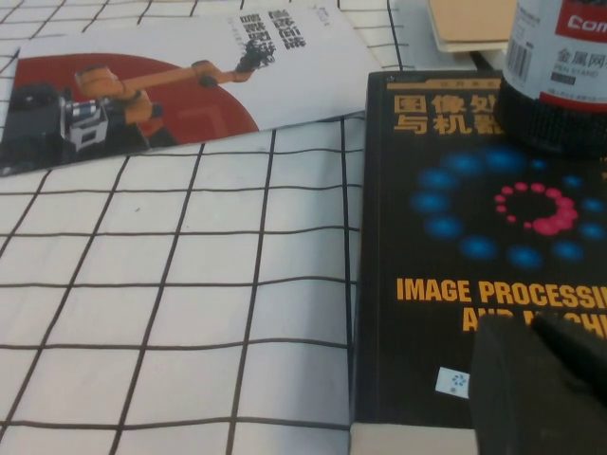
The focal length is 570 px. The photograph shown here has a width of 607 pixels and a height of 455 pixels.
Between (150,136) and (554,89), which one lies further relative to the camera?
(150,136)

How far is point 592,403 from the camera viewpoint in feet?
0.241

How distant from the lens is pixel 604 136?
28.8cm

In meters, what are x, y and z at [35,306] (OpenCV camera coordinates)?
(-0.133, 0.037, 0.294)

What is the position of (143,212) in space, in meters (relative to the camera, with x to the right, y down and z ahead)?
(-0.092, -0.013, 0.342)

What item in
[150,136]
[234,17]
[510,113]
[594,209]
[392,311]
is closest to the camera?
[392,311]

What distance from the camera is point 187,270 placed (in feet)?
1.009

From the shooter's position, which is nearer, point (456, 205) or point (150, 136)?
point (456, 205)

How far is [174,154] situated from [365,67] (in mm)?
174

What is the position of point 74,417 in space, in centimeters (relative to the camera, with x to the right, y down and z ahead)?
(-9.6, 7.9, 24.9)

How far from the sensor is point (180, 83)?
0.451 metres

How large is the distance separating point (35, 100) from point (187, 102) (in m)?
0.117

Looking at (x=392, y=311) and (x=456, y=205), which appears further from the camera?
(x=456, y=205)

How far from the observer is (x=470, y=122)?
33.4 centimetres

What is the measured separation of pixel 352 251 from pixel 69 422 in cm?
15.8

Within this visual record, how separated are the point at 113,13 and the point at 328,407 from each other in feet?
1.545

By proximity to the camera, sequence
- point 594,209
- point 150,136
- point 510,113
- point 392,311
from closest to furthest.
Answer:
point 392,311 → point 594,209 → point 510,113 → point 150,136

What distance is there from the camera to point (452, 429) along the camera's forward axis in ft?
0.654

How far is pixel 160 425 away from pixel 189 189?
6.15 inches

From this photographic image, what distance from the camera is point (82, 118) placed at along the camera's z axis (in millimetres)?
418

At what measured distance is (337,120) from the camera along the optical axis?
1.325ft

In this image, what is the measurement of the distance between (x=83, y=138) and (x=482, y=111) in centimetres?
26.3

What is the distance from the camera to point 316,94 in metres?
0.430
